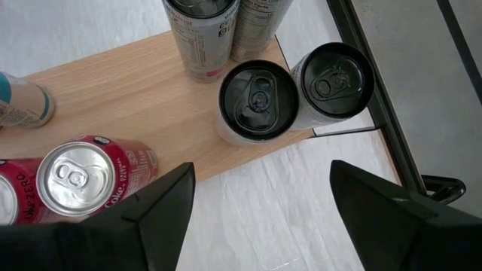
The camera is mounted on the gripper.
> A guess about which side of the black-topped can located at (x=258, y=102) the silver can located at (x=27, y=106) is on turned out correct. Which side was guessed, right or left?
left
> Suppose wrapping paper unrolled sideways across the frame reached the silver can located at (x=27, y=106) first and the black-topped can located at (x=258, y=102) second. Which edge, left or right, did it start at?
left
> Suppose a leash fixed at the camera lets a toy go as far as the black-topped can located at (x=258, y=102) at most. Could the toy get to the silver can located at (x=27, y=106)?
no
